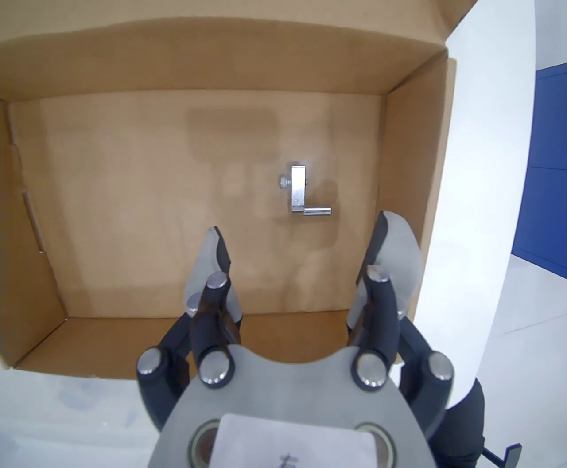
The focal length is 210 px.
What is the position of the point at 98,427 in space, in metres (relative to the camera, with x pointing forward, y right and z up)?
(0.247, -0.266, -0.277)

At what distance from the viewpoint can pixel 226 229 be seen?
0.184 meters

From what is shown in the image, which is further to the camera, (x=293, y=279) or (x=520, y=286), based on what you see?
(x=520, y=286)

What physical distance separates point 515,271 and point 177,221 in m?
1.641

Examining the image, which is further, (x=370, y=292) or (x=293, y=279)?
(x=293, y=279)

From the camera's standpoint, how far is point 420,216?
5.23 inches

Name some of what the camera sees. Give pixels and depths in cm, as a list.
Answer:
- pin [301,195]: 16.0 cm

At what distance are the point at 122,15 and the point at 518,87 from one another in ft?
0.973

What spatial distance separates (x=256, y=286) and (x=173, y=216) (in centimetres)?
9.7

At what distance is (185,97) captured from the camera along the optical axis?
0.500 ft

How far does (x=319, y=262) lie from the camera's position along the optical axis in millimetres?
202

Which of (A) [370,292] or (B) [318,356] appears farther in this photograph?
(B) [318,356]

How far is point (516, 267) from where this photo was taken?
3.638 ft

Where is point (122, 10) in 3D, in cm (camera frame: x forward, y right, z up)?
(8.4, -7.8, 9.7)

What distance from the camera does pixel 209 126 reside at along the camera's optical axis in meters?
0.160

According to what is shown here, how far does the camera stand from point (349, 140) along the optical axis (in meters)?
0.173

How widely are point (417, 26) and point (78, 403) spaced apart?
47.0 centimetres

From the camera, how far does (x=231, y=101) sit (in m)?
0.157
